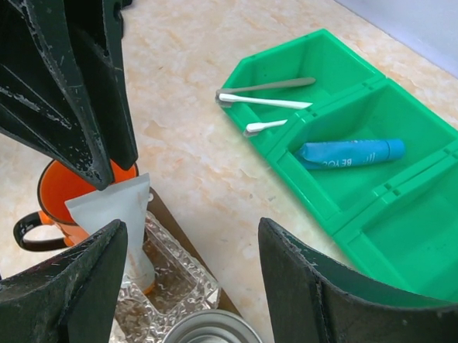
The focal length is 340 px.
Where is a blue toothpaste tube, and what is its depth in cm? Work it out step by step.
Position in the image: (321, 155)
Edge pixels: (349, 141), (350, 166)
Size in the image = √((350 - 349)² + (166 - 141)²) = 25 px
True size ≈ 3.1 cm
Distance = focal length · true size / size in the image = 340 · 3.1 / 25 = 42.2 cm
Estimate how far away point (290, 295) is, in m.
0.100
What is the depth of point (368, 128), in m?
0.463
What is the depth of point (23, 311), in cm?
6.1
